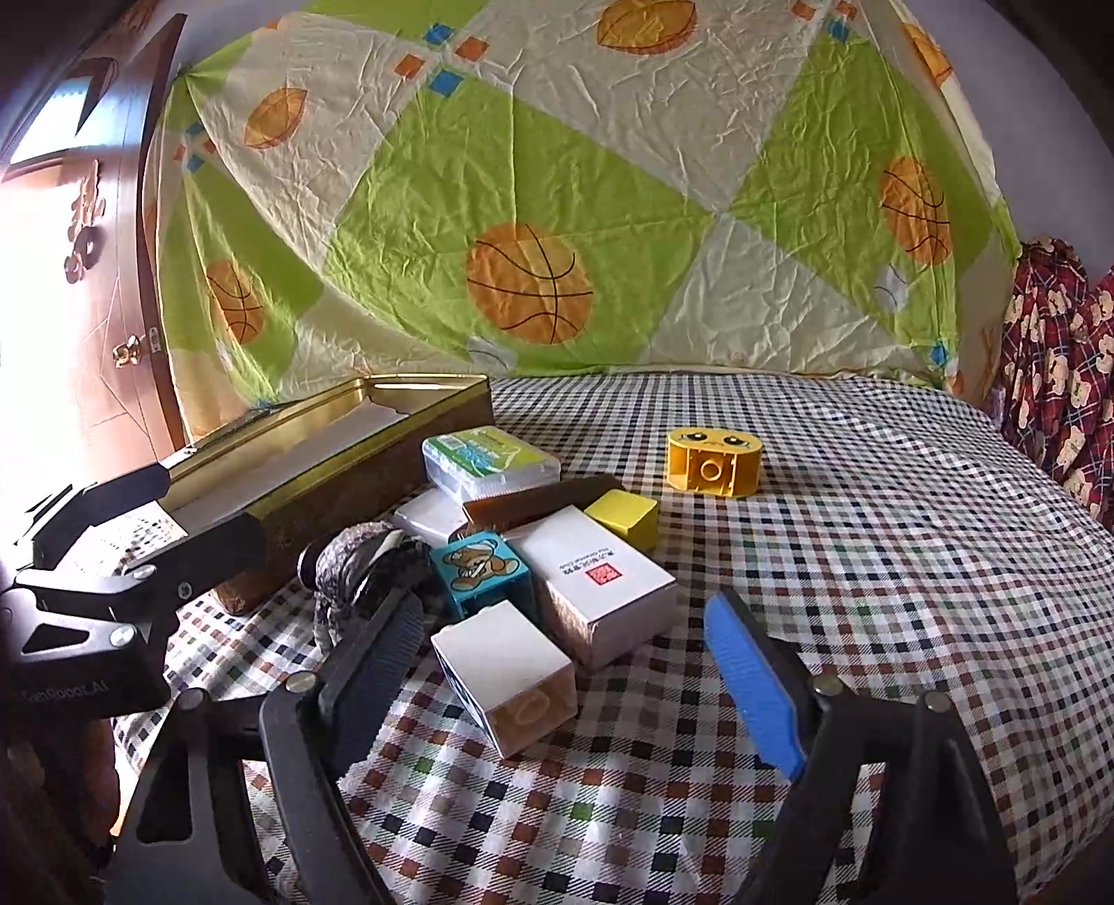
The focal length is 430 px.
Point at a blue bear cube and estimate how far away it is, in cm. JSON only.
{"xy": [481, 573], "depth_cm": 15.9}
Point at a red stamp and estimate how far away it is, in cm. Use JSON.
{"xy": [605, 573], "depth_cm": 16.0}
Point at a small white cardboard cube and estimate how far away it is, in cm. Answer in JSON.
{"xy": [516, 683], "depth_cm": 11.2}
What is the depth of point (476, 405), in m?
0.35
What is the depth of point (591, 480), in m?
0.23
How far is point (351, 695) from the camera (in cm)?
6.8
